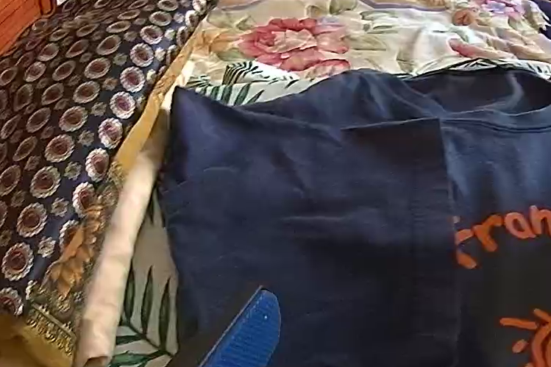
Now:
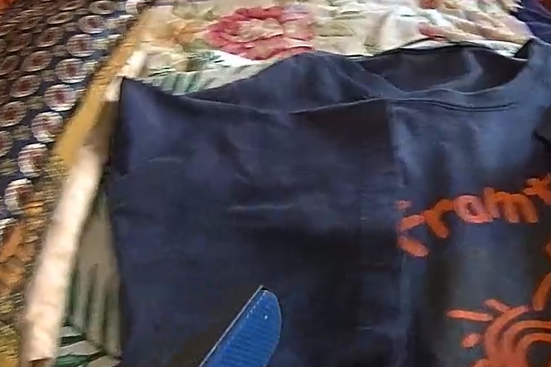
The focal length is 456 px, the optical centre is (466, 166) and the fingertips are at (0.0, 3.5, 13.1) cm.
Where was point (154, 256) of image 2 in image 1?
[212, 262]
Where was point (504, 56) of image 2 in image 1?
[543, 78]
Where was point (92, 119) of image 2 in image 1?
[149, 127]
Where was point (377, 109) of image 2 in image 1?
[428, 128]
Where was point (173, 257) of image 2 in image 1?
[230, 264]
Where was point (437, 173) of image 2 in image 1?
[484, 191]
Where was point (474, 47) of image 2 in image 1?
[515, 69]
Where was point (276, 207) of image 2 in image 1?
[330, 219]
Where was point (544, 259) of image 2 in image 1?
out of view
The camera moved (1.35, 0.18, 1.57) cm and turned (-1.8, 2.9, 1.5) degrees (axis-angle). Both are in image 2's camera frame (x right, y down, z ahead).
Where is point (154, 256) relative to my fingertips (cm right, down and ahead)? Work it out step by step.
Match in image 1: (212, 262)
Lens distortion: too large to triangulate
Depth ≈ 16.8 cm
Right of the camera ≈ -14.1 cm
Down from the camera ≈ 4.1 cm
From the fingertips = (right, down, depth) − fingertips = (-14.1, 4.1, 16.8) − (0.0, 3.5, 13.1) = (-14.1, 0.6, 3.7) cm
Would closing now pinch that exact spot? no
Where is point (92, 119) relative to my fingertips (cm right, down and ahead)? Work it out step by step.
Match in image 1: (149, 127)
Lens distortion: too large to triangulate
Depth ≈ 19.5 cm
Right of the camera ≈ -21.5 cm
Down from the camera ≈ -2.7 cm
From the fingertips = (right, down, depth) − fingertips = (-21.5, -2.7, 19.5) − (0.0, 3.5, 13.1) = (-21.5, -6.2, 6.4) cm
Would closing now pinch that exact spot? no
